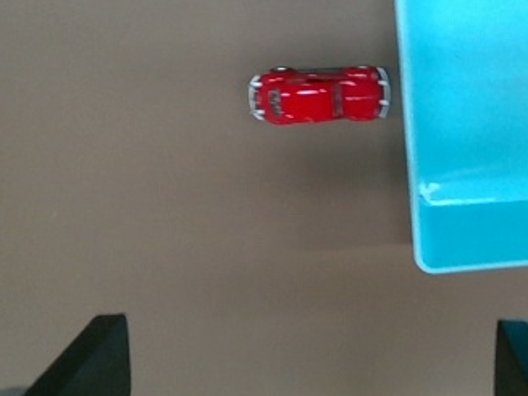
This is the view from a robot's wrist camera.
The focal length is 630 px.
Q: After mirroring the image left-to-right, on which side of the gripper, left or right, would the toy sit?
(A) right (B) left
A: A
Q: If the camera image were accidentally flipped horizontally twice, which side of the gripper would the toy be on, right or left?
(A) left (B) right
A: A
